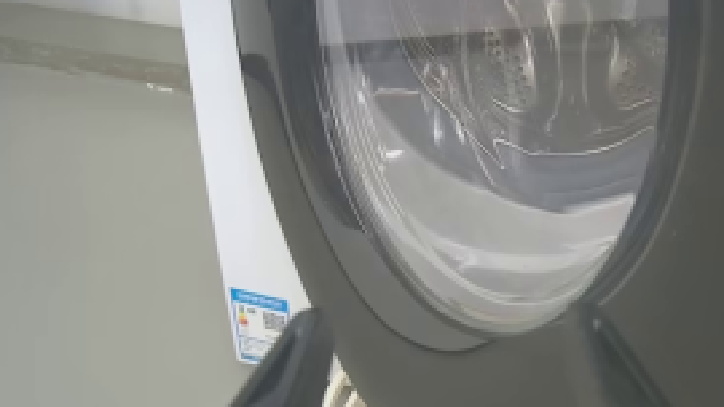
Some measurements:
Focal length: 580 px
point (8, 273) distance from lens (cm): 85.1
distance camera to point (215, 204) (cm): 57.3
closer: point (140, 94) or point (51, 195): point (51, 195)
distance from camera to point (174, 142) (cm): 119.3
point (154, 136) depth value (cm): 121.4
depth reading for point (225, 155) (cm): 53.9
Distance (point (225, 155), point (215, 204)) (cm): 5.7
